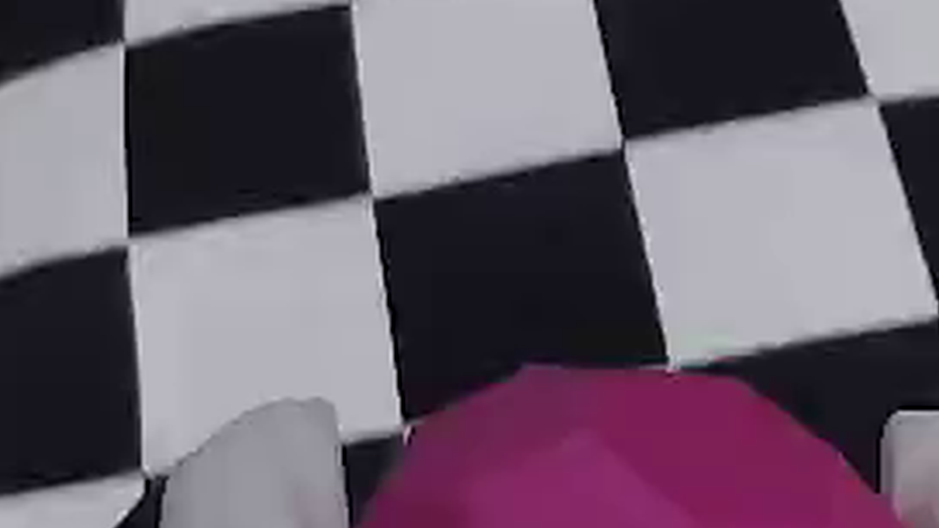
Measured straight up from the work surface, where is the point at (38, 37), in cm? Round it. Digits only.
0
